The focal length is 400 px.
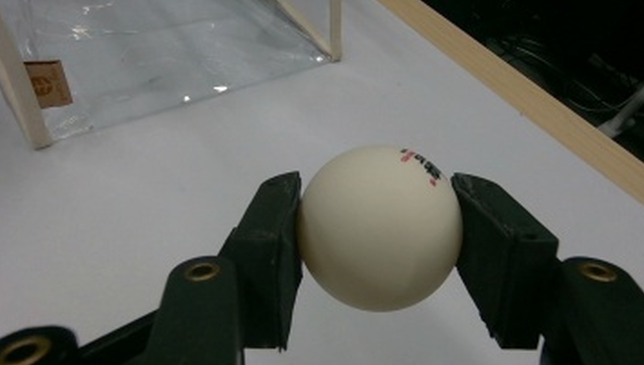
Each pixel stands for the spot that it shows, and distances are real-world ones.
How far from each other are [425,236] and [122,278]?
0.621ft

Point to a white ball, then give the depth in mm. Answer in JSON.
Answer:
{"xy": [378, 227], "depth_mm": 81}

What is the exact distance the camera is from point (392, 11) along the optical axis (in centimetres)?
48.8

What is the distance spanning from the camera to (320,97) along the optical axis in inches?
13.11

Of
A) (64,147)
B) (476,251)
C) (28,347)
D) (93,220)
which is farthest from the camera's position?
(64,147)

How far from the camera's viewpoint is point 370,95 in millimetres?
344

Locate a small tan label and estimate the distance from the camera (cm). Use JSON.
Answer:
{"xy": [42, 84], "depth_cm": 23.9}

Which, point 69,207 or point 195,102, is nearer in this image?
point 69,207

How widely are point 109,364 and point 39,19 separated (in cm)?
38.9

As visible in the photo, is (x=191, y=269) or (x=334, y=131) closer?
(x=191, y=269)

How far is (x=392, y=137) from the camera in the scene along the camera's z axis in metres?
0.314

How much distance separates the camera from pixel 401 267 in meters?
0.081

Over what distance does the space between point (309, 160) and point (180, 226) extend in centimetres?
9.8

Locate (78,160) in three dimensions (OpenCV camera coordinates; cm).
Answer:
(-15.5, -1.4, 26.0)

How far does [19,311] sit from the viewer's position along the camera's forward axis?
19.9 centimetres

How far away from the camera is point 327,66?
0.362 metres

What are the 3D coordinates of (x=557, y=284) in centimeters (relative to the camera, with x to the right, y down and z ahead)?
(4.1, 1.8, 6.7)

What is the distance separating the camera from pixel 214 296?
0.205 ft

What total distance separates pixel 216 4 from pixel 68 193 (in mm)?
249
